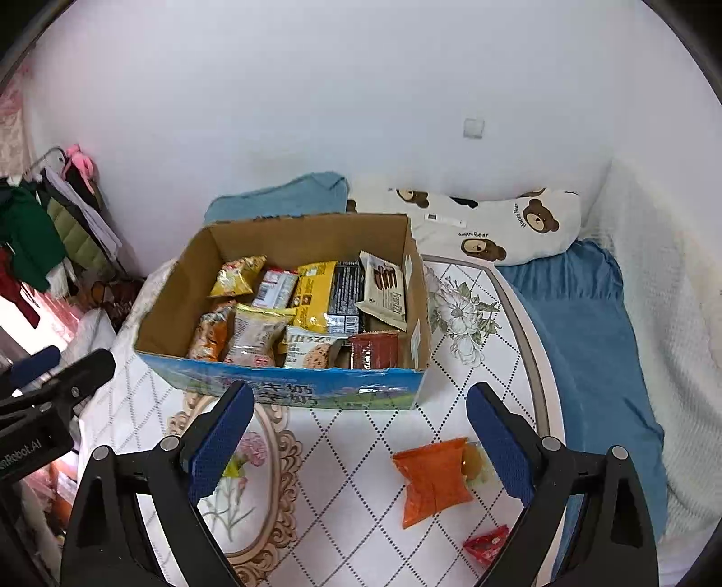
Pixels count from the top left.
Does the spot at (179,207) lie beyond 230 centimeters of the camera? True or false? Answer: false
